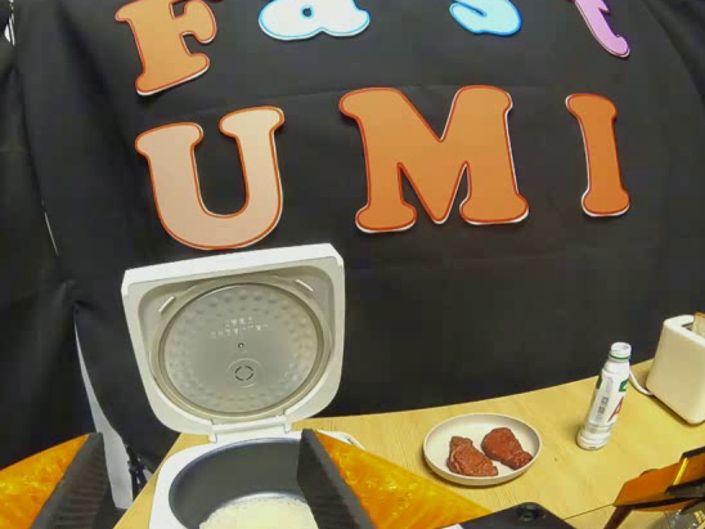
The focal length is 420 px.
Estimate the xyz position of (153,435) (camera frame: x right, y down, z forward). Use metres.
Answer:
(-0.502, 0.538, 0.931)

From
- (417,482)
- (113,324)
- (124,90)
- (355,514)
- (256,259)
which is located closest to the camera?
(355,514)

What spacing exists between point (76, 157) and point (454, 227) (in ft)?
2.817

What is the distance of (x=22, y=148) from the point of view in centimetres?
71.1

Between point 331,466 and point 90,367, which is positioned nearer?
point 331,466

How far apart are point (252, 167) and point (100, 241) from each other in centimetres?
42.2

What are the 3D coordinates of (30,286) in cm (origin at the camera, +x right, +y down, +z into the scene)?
(-68.6, 5.2, 68.8)

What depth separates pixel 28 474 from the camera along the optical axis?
0.261 ft

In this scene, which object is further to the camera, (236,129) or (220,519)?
(236,129)

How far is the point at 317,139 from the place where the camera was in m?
0.760

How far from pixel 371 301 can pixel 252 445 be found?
1.379 ft

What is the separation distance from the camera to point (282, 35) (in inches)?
28.52

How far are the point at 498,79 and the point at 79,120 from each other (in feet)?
3.123

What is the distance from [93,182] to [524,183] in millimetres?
947

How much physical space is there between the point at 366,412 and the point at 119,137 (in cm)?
90.3

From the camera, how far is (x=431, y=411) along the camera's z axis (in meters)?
0.799

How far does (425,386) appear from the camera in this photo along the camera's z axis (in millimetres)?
857

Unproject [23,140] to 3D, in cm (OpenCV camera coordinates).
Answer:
(-75.7, -36.5, 71.8)

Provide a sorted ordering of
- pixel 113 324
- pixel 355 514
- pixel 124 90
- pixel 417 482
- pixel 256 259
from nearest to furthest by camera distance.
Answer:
pixel 355 514
pixel 417 482
pixel 256 259
pixel 124 90
pixel 113 324

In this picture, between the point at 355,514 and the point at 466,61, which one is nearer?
the point at 355,514

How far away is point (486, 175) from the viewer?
2.531ft

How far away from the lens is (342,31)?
2.378 feet

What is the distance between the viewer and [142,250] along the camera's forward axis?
843 millimetres
